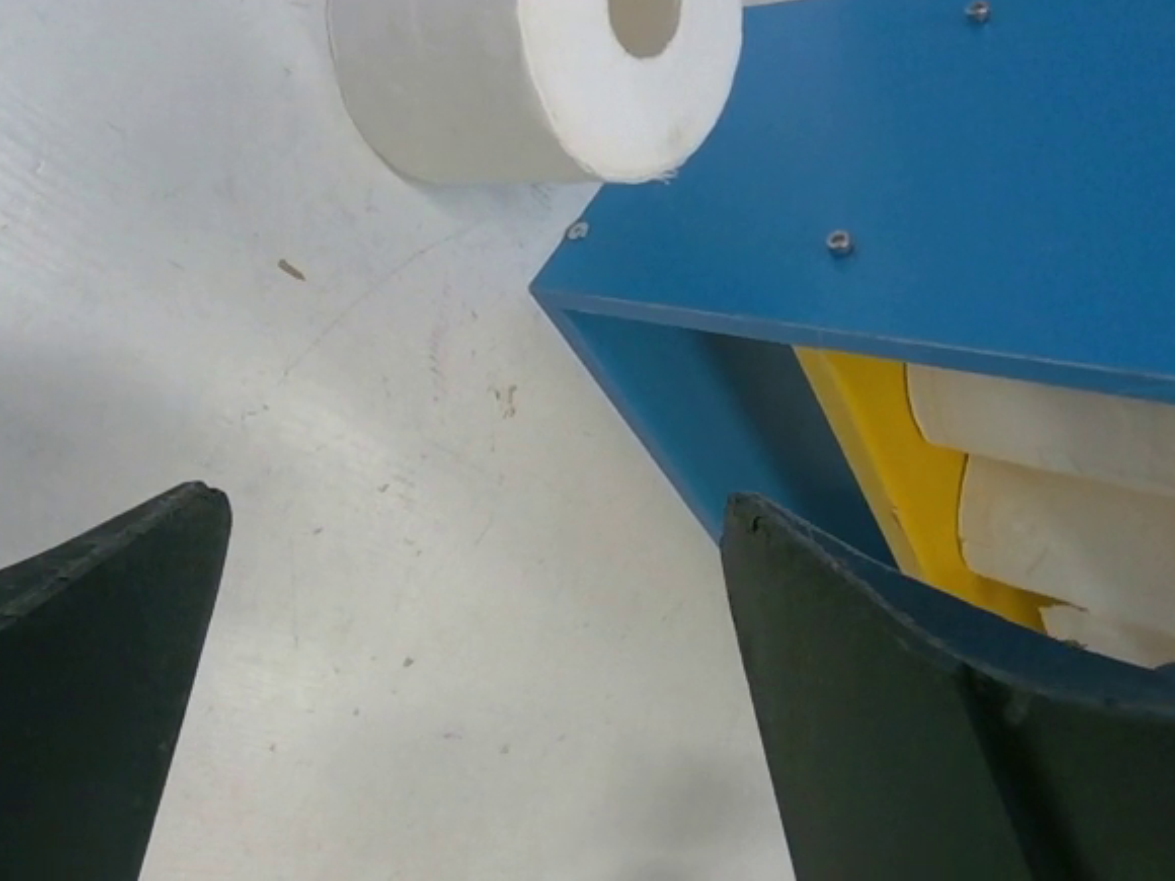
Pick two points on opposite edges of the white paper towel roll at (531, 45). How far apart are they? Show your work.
Actual size ≈ 14.4 cm
Opposite edges: (333, 45), (740, 45)
Apparent size = 740 − 333 = 407 px
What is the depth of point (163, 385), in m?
0.300
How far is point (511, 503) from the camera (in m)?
0.423
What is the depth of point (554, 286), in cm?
39.5
